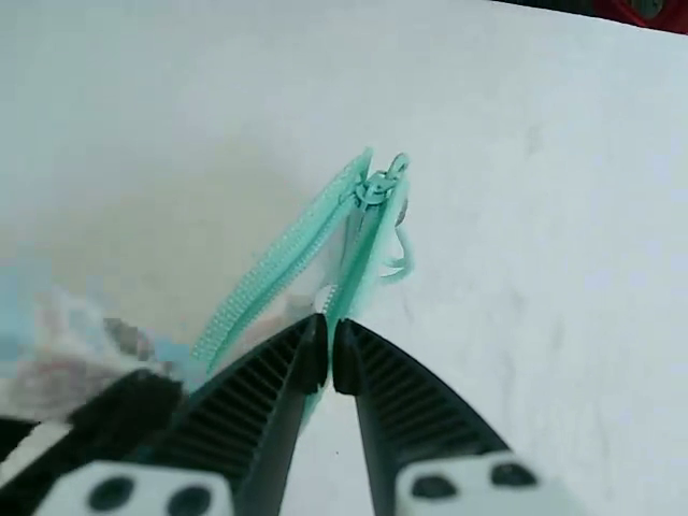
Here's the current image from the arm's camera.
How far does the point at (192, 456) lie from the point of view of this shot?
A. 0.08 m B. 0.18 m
A

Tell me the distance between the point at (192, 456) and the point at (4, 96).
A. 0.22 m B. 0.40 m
B

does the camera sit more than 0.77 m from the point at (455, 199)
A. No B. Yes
A

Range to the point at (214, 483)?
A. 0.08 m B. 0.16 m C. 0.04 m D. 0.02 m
A

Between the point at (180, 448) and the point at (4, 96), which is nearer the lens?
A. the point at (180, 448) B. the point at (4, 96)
A

